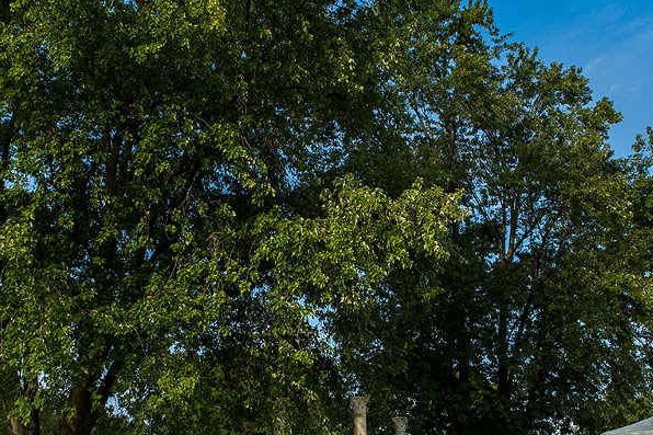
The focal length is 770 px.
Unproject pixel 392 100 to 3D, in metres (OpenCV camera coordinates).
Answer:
(1.65, -2.91, 19.40)

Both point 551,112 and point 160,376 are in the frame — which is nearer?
point 160,376

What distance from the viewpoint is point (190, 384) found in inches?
492

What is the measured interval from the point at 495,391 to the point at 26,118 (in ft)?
55.7

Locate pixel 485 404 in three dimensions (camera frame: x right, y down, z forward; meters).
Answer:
(5.10, 6.00, 24.51)

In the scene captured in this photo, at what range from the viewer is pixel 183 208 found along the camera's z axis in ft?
53.6

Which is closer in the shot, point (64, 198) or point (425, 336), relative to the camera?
point (64, 198)

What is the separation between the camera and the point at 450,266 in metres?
24.6

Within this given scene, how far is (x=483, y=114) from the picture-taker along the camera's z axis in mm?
25687

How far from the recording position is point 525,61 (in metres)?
27.0

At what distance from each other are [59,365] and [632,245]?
17.9 metres

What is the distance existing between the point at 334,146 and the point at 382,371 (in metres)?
6.09

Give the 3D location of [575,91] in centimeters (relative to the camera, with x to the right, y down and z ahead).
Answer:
(851, -428, 2669)

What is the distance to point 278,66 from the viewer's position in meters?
15.9

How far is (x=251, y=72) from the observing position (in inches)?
620

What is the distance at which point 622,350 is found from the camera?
23.9m

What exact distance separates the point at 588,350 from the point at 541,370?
2052 mm

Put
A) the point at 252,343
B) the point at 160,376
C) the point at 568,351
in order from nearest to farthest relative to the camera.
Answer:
the point at 160,376
the point at 252,343
the point at 568,351

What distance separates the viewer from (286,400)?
1561cm

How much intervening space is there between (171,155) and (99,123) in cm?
151

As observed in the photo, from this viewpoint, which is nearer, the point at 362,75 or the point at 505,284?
the point at 362,75

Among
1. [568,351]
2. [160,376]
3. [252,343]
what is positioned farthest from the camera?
[568,351]

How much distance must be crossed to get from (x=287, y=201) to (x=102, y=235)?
405 centimetres
